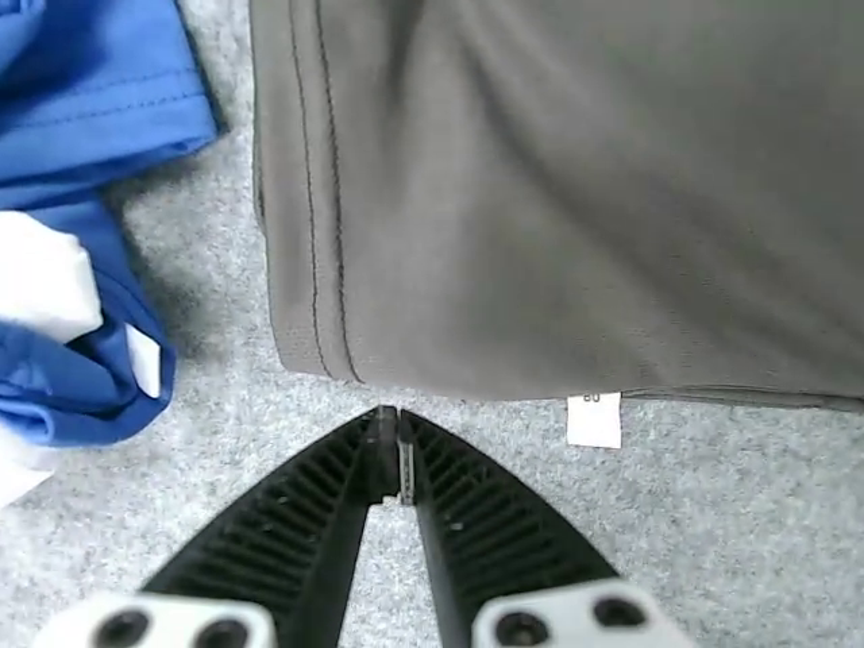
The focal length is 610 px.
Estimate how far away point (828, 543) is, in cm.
19.5
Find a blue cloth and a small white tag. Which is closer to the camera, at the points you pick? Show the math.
Blue cloth: pixel (103, 101), depth ≈ 14.7 cm
Small white tag: pixel (596, 412), depth ≈ 18.3 cm
Compare the depths: 14.7 < 18.3
Closer: blue cloth
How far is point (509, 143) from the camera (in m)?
0.16
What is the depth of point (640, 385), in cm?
17.5
